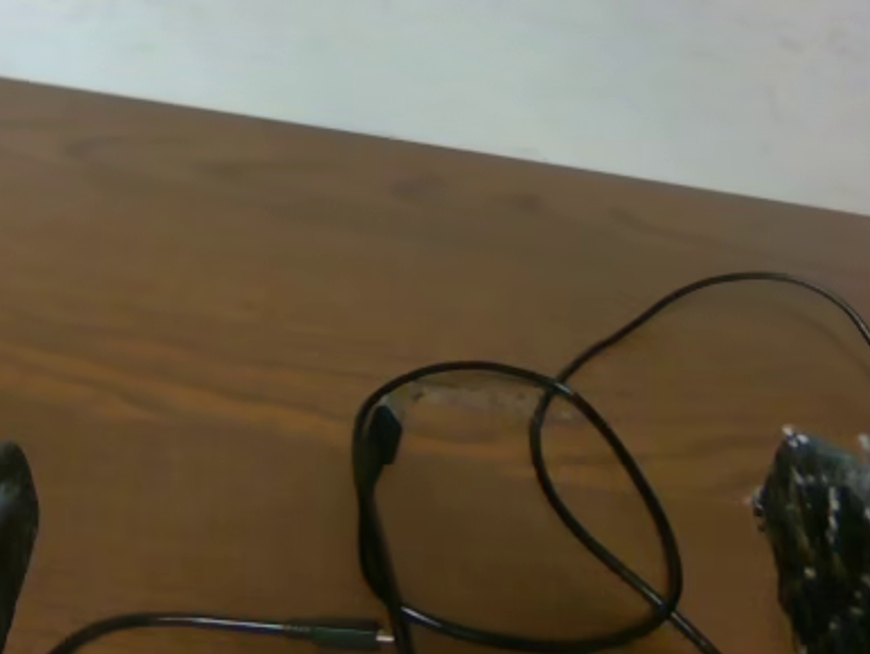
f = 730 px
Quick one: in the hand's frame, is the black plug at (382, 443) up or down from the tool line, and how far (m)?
It's 0.14m down.
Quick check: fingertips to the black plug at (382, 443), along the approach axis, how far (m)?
I'd say 0.19m.
